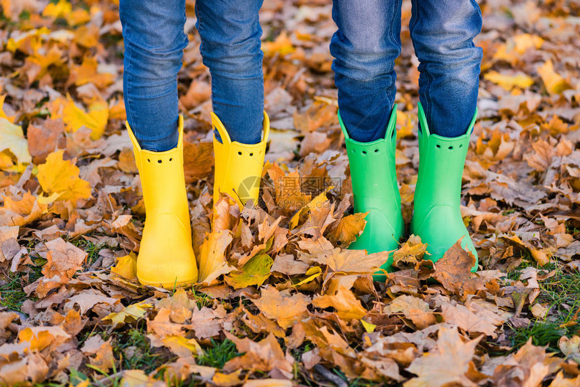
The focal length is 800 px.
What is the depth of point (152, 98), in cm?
111.6
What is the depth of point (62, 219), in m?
1.325
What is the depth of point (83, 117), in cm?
156.6
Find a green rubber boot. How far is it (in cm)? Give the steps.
Position in the image: (376, 193)
Edges: (383, 279), (392, 108)
Size in pixels = √((392 − 383)² + (279 − 108)²) = 171 px
True size ≈ 26.0 cm
Distance from the camera = focal length × true size ÷ size in pixels = 800 × 26.0 ÷ 171 = 121.6 cm
